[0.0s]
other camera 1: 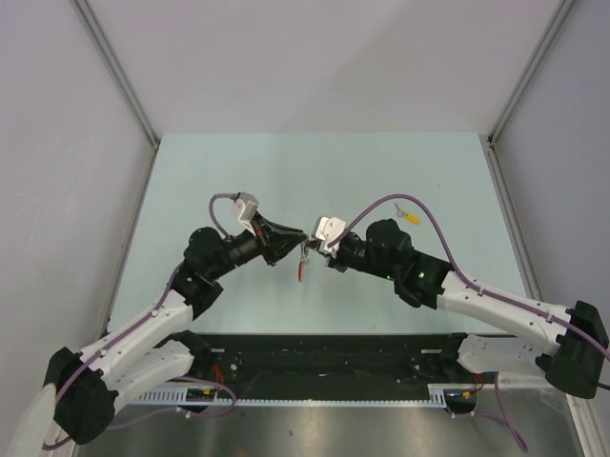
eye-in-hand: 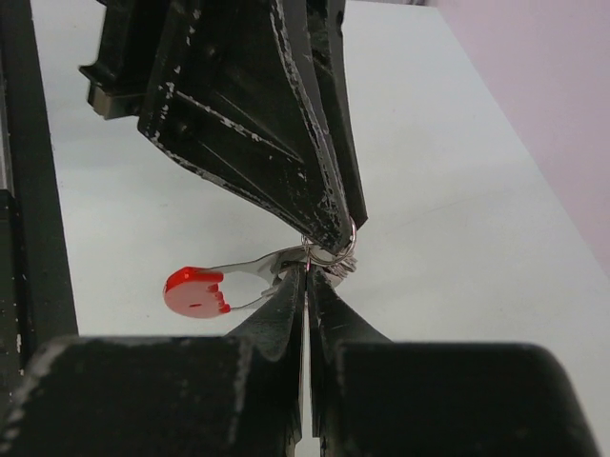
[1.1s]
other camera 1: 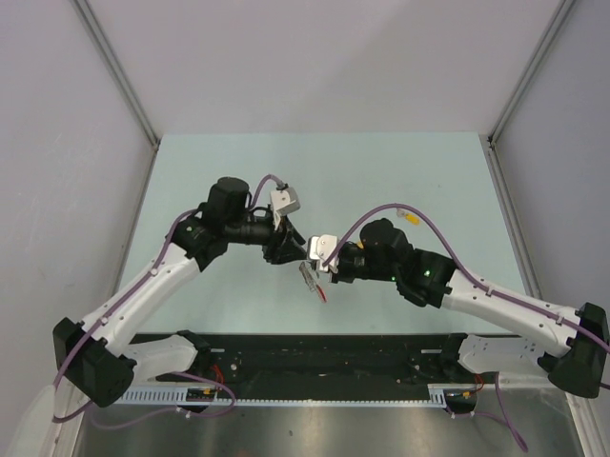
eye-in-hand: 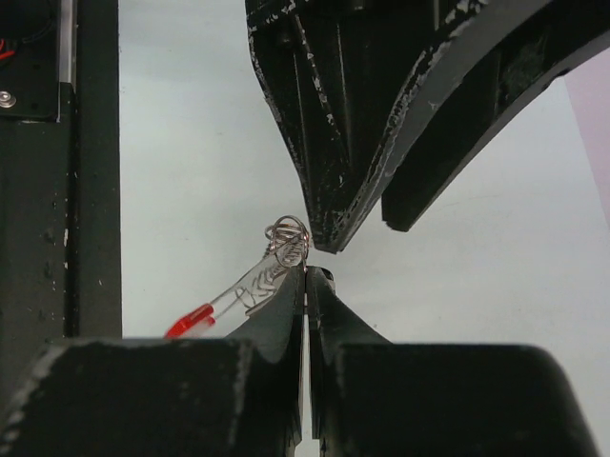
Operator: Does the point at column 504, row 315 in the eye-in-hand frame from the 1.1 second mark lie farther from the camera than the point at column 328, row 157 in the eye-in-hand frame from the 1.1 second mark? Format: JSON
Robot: {"value": true}
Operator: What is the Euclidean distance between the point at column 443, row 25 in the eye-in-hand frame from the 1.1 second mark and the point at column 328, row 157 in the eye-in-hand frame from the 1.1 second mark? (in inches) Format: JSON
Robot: {"value_in": 1.9}
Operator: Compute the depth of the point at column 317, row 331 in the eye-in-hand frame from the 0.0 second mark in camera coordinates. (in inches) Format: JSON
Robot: {"value_in": 3.3}
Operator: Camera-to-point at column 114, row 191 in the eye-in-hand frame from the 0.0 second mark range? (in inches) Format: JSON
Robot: {"value_in": 15.4}
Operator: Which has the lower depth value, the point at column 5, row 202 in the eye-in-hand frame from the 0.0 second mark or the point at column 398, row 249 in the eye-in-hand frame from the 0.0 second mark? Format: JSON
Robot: {"value": "point at column 5, row 202 in the eye-in-hand frame from the 0.0 second mark"}
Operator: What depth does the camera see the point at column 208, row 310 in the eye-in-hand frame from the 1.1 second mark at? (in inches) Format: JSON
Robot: {"value_in": 13.7}
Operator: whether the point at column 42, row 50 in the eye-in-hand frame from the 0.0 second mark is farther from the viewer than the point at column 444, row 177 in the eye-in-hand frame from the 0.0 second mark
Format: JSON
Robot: {"value": false}
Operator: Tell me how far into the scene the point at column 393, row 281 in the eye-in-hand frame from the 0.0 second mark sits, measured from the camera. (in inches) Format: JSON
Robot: {"value_in": 17.6}
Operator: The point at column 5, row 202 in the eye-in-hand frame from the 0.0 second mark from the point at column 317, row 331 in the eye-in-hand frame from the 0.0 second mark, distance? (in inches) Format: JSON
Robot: {"value_in": 15.6}
